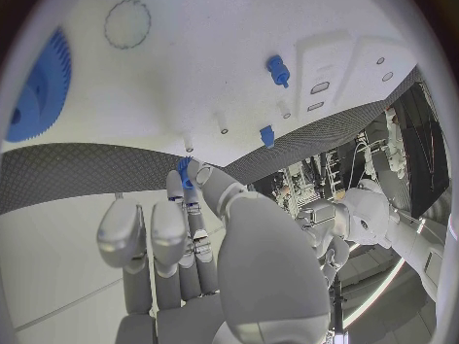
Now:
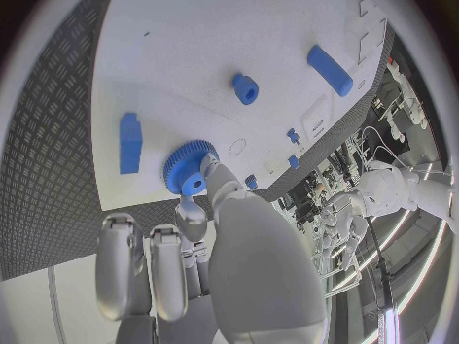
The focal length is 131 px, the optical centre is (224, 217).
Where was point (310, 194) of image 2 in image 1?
[275, 193]
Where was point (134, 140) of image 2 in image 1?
moved
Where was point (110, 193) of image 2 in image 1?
out of view
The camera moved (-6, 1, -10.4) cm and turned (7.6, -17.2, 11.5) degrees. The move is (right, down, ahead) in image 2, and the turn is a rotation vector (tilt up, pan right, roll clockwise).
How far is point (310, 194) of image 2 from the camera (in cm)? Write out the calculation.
Match in image 1: (275, 193)
Lens distortion: too large to triangulate
Estimated depth ≈ 169.4 cm
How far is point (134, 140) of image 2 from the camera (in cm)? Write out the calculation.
Match in image 1: it moved, so can't triangulate
Estimated depth ≈ 5.5 cm
